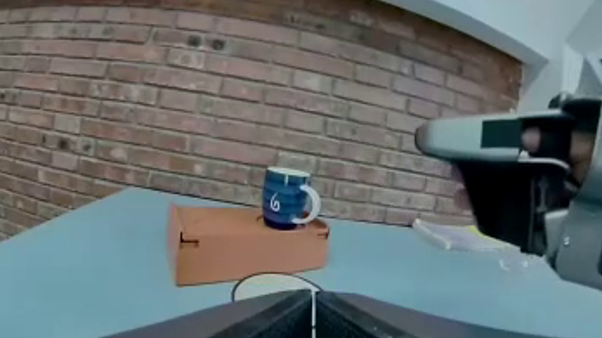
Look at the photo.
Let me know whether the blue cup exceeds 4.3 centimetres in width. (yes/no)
yes
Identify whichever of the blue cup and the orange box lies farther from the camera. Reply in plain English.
The blue cup is further.
